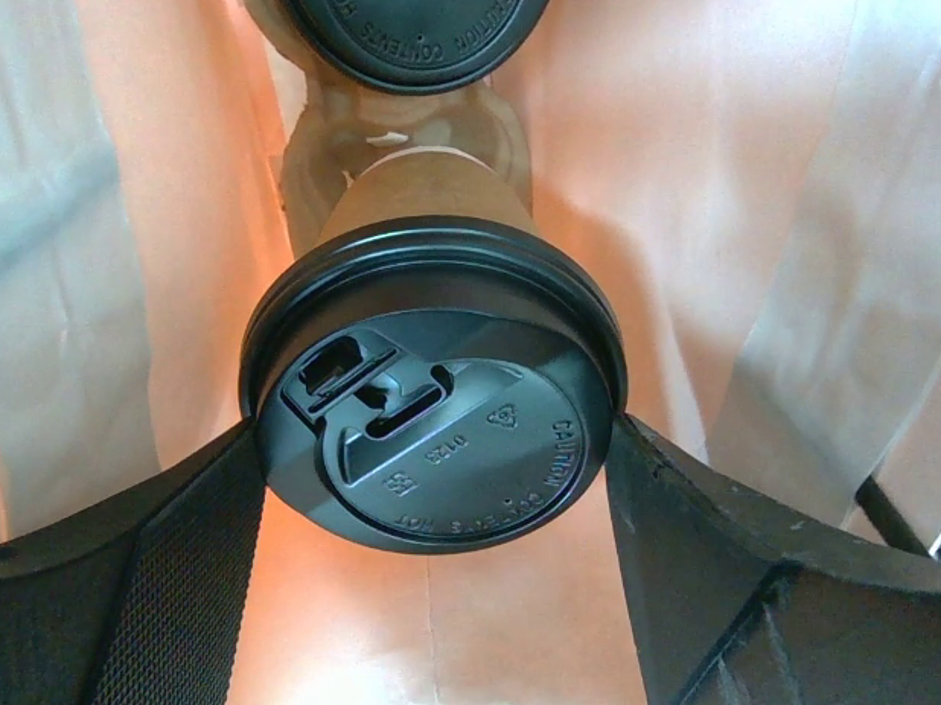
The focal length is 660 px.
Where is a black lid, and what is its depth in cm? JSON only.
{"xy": [434, 372], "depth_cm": 13.0}
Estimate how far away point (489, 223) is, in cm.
13.1
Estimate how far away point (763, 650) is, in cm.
7.6
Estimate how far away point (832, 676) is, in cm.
6.3
